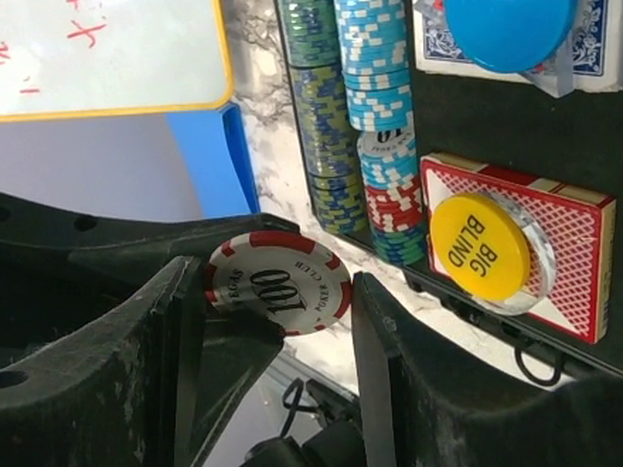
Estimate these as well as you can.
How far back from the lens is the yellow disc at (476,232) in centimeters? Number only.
23.8
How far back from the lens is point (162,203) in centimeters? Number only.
74.4
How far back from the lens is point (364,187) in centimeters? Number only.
31.4
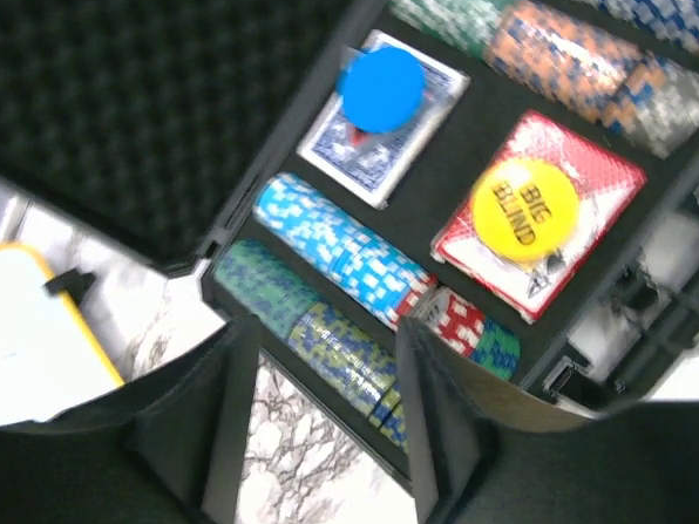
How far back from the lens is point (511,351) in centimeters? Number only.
24.0
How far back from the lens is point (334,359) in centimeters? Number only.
26.7
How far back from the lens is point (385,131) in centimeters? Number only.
26.1
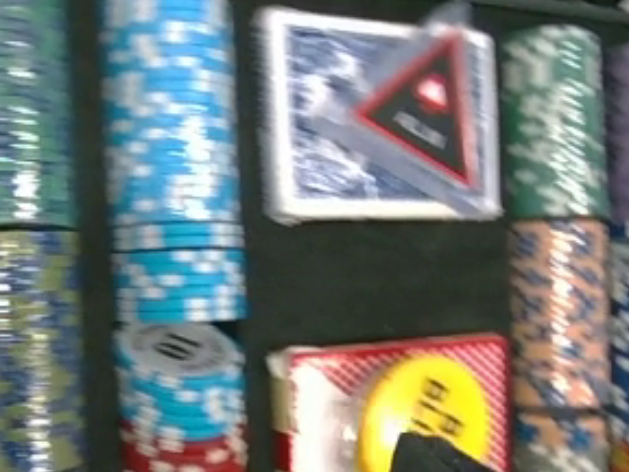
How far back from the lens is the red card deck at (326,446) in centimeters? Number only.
27.3
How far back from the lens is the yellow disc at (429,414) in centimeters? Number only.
27.7
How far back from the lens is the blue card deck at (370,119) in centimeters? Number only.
28.3
